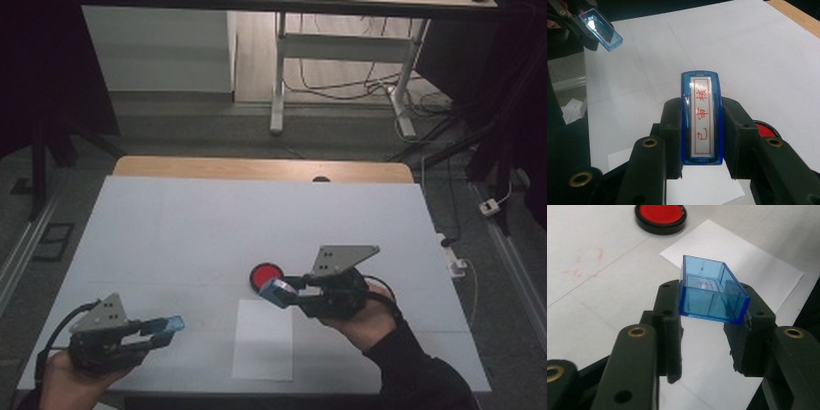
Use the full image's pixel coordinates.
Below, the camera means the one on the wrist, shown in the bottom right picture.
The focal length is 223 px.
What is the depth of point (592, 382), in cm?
7.3
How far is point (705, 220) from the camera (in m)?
0.31
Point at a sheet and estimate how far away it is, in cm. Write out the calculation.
Pixel: (748, 264)
Opposite edges: (683, 238), (787, 296)
Size in the image = √((787 - 683)² + (296 - 238)²) = 119 px
Physical size ≈ 14.8 cm
Distance from the camera = focal length × physical size / size in the image = 223 × 14.8 / 119 = 27.7 cm
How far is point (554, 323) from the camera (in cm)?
20.3
